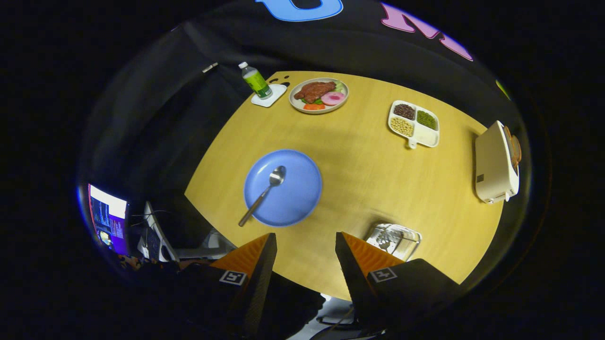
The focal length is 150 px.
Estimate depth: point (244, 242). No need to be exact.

37 centimeters

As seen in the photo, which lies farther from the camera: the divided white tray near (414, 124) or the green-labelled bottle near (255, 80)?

the green-labelled bottle

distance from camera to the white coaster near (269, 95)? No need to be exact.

51 centimeters

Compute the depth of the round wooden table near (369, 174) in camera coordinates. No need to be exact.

34 centimeters

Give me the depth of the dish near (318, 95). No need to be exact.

43 centimeters

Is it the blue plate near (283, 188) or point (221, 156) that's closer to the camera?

the blue plate near (283, 188)

